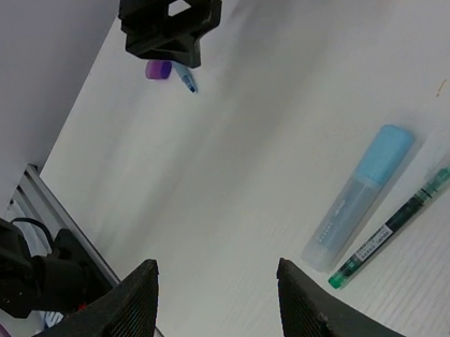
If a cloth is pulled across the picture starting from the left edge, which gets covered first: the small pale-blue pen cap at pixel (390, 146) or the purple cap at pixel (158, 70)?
The purple cap
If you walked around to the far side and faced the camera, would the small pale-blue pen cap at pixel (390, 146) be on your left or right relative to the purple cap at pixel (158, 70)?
Left
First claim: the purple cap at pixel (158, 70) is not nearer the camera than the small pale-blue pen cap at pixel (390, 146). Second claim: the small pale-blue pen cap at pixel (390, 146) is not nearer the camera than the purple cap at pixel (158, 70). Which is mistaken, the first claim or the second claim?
The second claim
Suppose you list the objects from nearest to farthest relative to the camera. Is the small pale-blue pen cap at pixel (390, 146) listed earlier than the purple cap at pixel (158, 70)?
Yes
